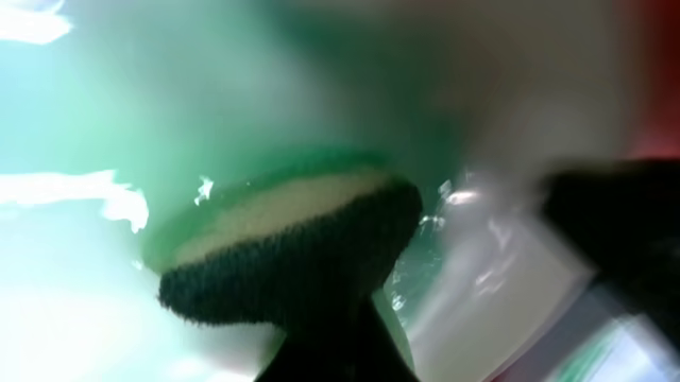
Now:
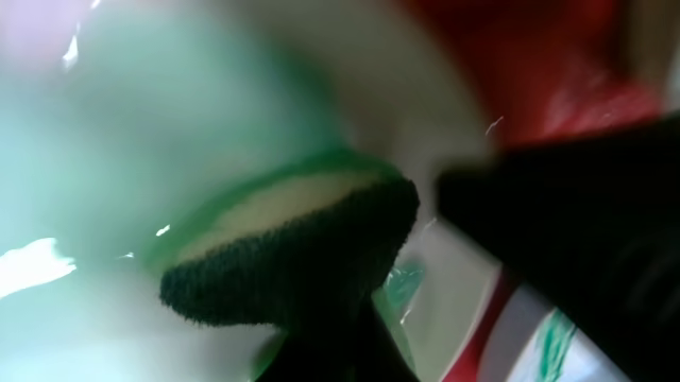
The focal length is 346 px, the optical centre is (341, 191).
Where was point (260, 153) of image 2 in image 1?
[368, 135]
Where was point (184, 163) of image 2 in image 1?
[302, 132]
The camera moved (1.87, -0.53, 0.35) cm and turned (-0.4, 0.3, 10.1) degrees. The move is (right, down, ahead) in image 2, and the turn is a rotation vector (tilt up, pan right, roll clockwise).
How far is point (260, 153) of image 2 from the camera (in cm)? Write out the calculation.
Match in image 1: (368, 135)
Lens distortion: small
With the camera's turn undone = (368, 135) rotated by (0.4, -0.3, -10.1) degrees = (356, 129)
Parallax in x = 356 − 260 = 96 px
Pixels from centre = 356 − 341 = 15 px
Depth = (focal length × move right − pixels from centre × move ahead) / parallax = (346 × 1.87 − 15 × 0.35) / 96 = (647.02 − 5.25) / 96 = 641.77 / 96 = 6.7 cm
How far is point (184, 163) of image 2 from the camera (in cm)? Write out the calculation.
Match in image 1: (302, 132)
Lens distortion: small
With the camera's turn undone = (302, 132) rotated by (0.4, -0.3, -10.1) degrees = (290, 137)
Parallax in x = 290 − 184 = 106 px
Pixels from centre = 290 − 341 = -51 px
Depth = (focal length × move right − pixels from centre × move ahead) / parallax = (346 × 1.87 − (-51) × 0.35) / 106 = (647.02 − (-17.85)) / 106 = 664.87 / 106 = 6.3 cm
